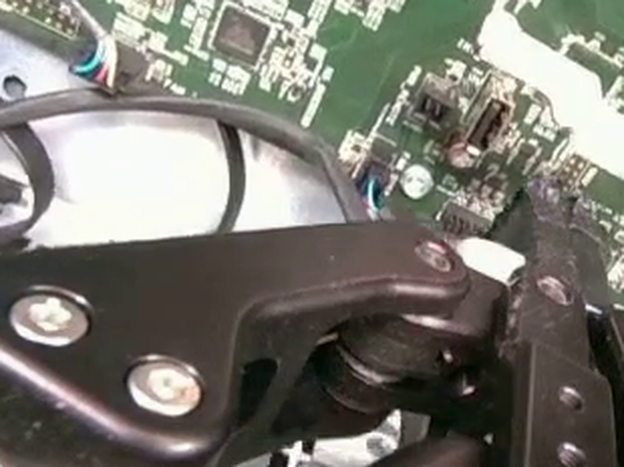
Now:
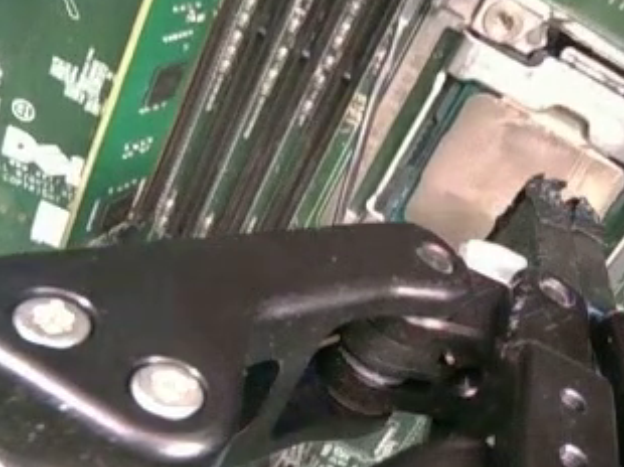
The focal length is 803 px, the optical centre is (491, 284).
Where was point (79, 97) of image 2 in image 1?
out of view
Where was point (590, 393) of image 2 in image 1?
on the gripper
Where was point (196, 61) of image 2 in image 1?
out of view
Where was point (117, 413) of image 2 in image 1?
on the gripper
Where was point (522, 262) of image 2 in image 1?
moved
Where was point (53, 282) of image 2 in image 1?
on the gripper
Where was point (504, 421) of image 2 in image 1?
on the gripper
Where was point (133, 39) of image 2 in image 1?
out of view
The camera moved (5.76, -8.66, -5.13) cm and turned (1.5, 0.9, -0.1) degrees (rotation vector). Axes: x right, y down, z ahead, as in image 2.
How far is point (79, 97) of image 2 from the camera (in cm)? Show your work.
Match in image 1: out of view, so can't triangulate
Depth by eye: about 18.6 cm
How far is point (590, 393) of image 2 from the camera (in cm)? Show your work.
Match in image 1: it moves with the camera, so can't triangulate
Depth by eye: about 9.6 cm
